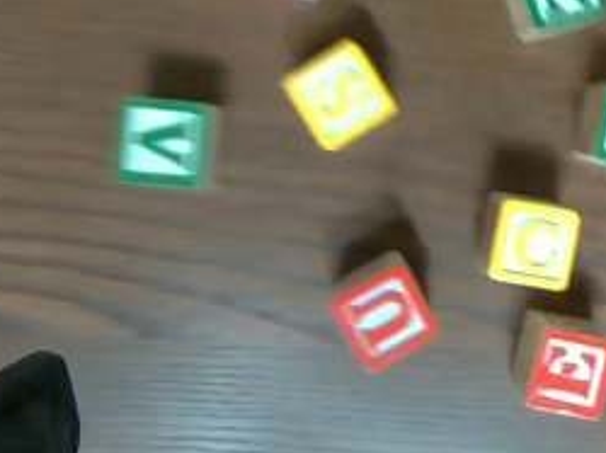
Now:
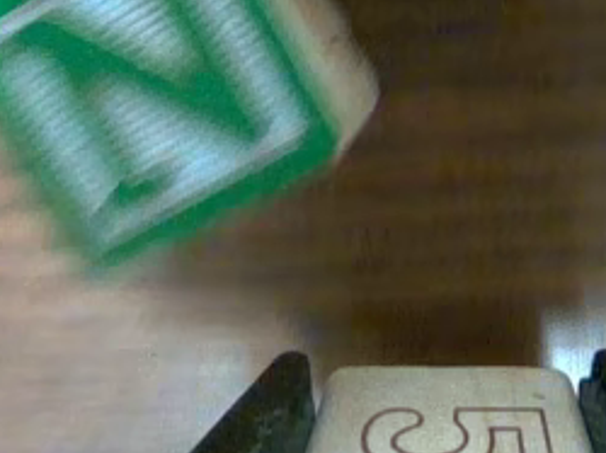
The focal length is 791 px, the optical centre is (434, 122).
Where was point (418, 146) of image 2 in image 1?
[593, 38]
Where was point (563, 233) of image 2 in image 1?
out of view
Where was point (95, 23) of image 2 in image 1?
out of view
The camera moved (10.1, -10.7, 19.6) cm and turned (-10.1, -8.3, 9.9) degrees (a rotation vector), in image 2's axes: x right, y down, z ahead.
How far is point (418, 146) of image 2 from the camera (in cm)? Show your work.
Same point in image 1: (593, 38)
Lens distortion: small
Without the rotation = (593, 38) rotated by (10.1, 8.3, -9.9) degrees = (694, -152)
Shift in y = -152 − 146 = -298 px
Pixels from centre = -152 − 122 = -274 px
Depth = (focal length × move down − pixels from centre × move ahead) / shift = (791 × (-10.7) − (-274) × 19.6) / (-298) = (-8463.7 − (-5370.4)) / (-298) = -3093.3 / (-298) = 10.4 cm
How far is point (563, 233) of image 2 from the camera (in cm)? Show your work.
Same point in image 1: out of view, so can't triangulate
Estimated depth ≈ 10.4 cm
